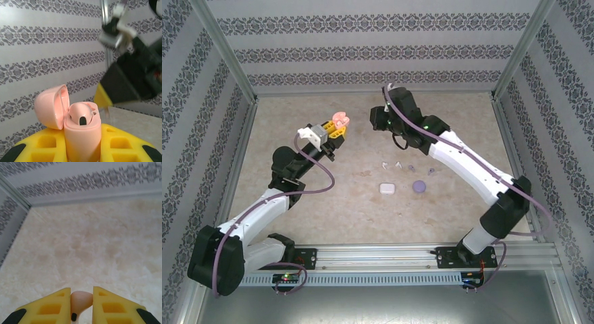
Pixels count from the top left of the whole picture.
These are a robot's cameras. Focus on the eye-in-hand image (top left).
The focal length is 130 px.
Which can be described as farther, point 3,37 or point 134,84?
point 3,37

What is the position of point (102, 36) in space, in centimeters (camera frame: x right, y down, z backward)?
(3.3, -6.8, -20.2)

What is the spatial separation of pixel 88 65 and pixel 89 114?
724mm

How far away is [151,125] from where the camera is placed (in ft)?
2.044

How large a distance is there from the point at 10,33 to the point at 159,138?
71.3 cm

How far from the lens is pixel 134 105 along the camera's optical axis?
0.843 m

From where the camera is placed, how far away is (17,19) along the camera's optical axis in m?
0.502

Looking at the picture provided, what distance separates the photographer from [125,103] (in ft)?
0.519

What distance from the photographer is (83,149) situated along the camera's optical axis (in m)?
0.064

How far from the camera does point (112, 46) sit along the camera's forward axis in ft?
0.652

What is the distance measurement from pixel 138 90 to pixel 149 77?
22mm

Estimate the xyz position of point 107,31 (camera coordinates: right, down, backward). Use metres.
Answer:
(0.039, -0.073, -0.195)

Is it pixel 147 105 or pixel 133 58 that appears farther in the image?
pixel 147 105

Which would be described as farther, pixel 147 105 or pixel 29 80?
pixel 147 105

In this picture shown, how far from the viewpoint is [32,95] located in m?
0.563

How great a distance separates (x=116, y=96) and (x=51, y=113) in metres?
0.114

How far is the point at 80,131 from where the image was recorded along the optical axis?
6.2cm
